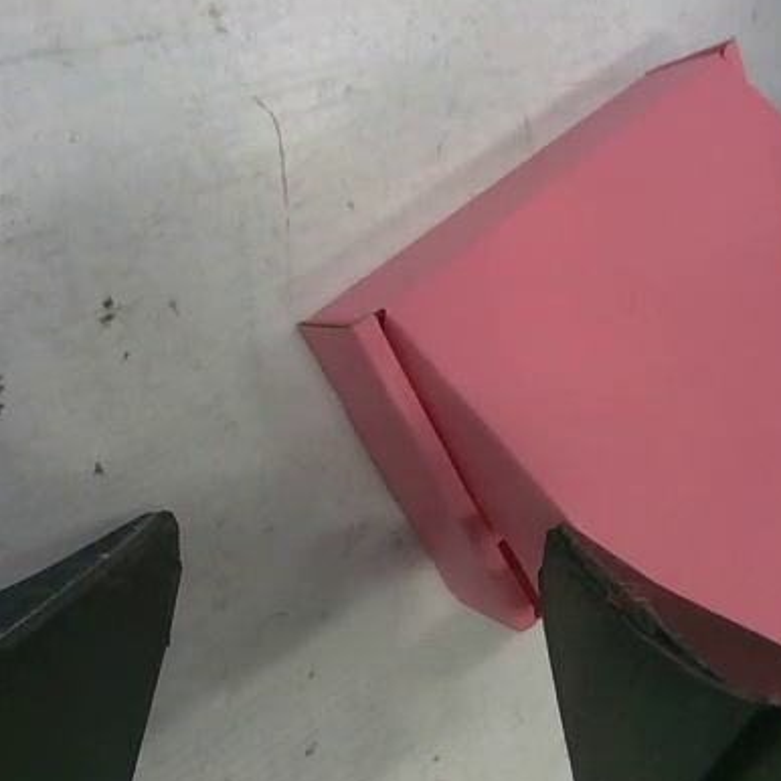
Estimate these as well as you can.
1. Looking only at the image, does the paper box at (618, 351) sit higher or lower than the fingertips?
Higher.
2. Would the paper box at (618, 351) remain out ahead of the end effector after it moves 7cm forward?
No.
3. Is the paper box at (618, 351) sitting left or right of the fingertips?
Right.
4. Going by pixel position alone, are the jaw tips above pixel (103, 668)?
Yes.
